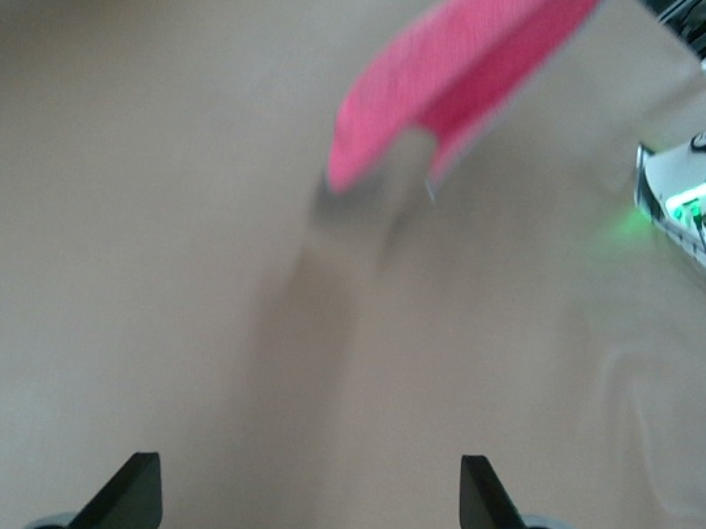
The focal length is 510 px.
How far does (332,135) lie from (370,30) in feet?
0.748

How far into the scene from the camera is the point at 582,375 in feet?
2.219

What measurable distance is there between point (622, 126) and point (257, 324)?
892 mm

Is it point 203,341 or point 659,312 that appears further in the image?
point 659,312

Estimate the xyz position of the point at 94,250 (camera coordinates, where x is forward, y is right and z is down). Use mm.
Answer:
(445, -229, -12)

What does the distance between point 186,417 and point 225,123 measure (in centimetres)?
31.9

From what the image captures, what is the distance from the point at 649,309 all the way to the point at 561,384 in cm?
27.3

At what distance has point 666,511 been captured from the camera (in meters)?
0.648

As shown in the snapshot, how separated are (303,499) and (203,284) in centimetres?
21.6

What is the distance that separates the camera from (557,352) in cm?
67.2

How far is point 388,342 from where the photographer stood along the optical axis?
55.2 centimetres

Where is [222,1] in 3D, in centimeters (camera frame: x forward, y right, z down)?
(63.7, -16.5, -33.0)

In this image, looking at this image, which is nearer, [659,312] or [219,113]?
[219,113]

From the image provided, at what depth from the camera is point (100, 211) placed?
461mm

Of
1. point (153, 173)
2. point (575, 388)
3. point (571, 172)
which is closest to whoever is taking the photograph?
point (153, 173)

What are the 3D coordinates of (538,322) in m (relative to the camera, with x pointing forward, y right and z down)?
(0.676, 0.247, 0.078)

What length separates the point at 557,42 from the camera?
1.326ft

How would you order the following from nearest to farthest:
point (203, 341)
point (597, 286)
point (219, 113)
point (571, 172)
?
point (203, 341) → point (219, 113) → point (597, 286) → point (571, 172)

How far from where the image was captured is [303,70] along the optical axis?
0.657 metres

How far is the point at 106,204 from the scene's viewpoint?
1.527ft

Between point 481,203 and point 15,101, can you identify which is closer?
point 15,101

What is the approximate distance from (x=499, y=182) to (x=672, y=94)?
0.755 m

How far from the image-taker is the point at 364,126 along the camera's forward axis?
459 mm
